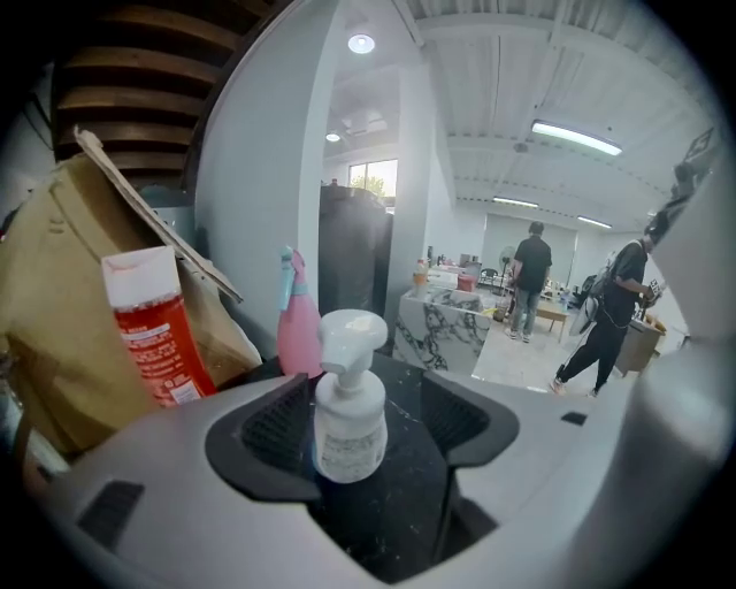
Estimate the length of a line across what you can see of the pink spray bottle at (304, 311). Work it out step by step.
Physical size ≈ 5.7 cm
Edges: (280, 312), (318, 311)
Size in pixels = √((318 − 280)² + (312 − 311)²) = 38 px
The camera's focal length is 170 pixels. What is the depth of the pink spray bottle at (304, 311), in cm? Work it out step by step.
Distance = focal length × physical size ÷ size in pixels = 170 × 5.7 ÷ 38 = 25.5 cm
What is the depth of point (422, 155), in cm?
101.4
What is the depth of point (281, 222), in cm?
56.2
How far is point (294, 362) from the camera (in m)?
0.248
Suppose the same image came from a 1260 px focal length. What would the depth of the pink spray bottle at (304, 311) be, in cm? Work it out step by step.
Distance = focal length × physical size ÷ size in pixels = 1260 × 5.7 ÷ 38 = 189.0 cm
